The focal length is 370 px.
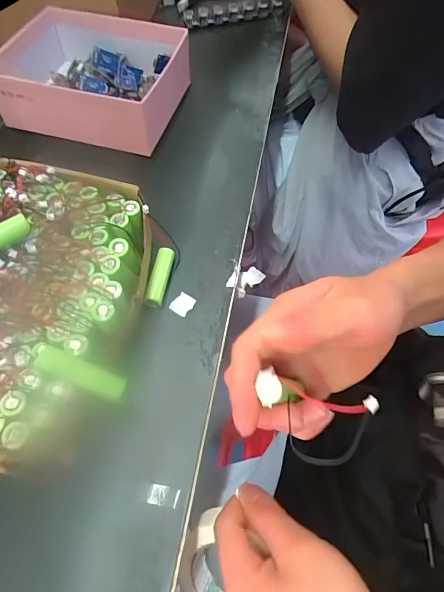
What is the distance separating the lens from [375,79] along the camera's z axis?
47.5 centimetres

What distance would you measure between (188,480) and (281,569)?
0.069 metres

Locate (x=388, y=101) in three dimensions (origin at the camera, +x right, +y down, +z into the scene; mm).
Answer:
(217, -254, 480)

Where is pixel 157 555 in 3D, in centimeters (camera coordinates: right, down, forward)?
(-3.7, 15.0, 21.5)

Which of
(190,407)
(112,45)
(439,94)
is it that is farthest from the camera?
(439,94)

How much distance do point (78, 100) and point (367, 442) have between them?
15.81 inches

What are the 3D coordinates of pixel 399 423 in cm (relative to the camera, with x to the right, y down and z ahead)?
(14.9, 10.7, 31.6)

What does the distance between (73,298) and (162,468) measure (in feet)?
0.398

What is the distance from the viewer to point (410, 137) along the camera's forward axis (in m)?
0.528

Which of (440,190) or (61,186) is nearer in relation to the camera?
(61,186)

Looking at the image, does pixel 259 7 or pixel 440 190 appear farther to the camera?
pixel 440 190

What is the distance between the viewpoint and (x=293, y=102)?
629 mm

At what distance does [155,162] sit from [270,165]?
8.53 inches

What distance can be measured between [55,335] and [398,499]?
287 mm

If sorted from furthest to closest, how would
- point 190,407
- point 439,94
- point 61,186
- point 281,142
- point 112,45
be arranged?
1. point 281,142
2. point 439,94
3. point 112,45
4. point 61,186
5. point 190,407

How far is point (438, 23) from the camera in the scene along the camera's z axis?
41.0 cm

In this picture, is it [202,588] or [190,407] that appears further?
[202,588]

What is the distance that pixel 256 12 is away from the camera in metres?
0.479

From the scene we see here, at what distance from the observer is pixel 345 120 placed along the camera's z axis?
1.632ft

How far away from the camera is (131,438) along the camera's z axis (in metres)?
0.235

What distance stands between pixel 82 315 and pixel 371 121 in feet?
1.513

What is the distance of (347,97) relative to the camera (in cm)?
49.1

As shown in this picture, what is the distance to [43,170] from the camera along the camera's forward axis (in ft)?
0.890
